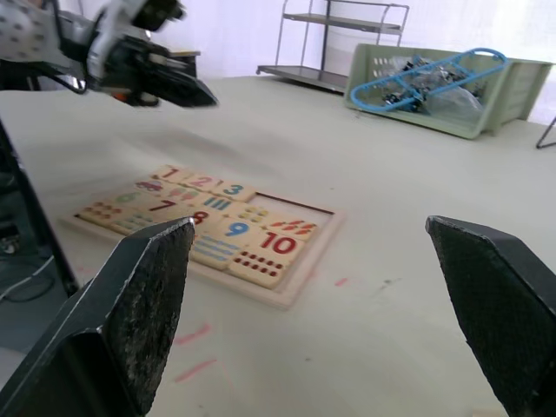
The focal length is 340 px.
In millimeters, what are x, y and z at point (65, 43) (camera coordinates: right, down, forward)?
(-206, -161, 329)

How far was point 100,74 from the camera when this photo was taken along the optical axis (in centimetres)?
31.8

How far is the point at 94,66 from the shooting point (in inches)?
12.46

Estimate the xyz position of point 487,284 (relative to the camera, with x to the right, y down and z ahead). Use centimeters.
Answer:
(4.7, 1.7, 7.4)

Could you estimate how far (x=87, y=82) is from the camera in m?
0.35

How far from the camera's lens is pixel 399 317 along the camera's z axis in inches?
7.75

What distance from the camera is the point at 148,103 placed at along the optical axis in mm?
354

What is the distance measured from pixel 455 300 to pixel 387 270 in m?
0.15

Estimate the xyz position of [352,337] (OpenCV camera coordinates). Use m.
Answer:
(0.042, 0.071, 0.183)

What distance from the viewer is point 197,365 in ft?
0.54

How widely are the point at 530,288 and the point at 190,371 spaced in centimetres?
14.9

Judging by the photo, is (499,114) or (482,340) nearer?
(482,340)

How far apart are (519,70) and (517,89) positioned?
0.04 m

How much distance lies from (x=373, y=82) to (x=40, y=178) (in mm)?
536

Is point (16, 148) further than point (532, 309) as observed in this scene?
Yes

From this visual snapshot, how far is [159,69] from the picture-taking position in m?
0.32

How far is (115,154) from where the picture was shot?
398 mm

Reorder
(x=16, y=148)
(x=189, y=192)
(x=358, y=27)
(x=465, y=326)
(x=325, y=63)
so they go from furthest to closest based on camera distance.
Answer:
(x=325, y=63), (x=358, y=27), (x=16, y=148), (x=189, y=192), (x=465, y=326)

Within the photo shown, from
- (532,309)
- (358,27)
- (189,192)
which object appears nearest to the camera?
(532,309)

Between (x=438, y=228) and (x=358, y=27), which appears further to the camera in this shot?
(x=358, y=27)

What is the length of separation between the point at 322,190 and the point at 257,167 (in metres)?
0.08

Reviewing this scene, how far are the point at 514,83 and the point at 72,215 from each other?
590mm

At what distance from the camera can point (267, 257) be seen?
23.5 cm
